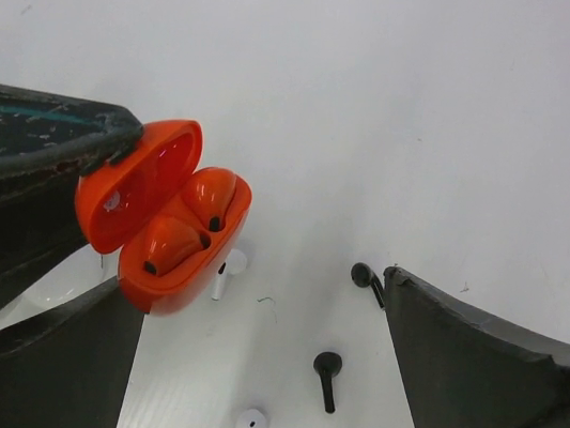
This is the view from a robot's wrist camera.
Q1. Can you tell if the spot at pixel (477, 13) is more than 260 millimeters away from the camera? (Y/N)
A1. Y.

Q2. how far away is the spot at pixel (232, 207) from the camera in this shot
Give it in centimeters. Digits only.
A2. 11.6

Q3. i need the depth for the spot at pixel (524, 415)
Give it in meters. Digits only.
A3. 0.069

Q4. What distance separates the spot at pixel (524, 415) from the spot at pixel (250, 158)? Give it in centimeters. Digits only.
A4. 23.8

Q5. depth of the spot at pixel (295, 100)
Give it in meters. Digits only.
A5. 0.307

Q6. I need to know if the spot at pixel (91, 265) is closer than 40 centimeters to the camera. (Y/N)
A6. Y.

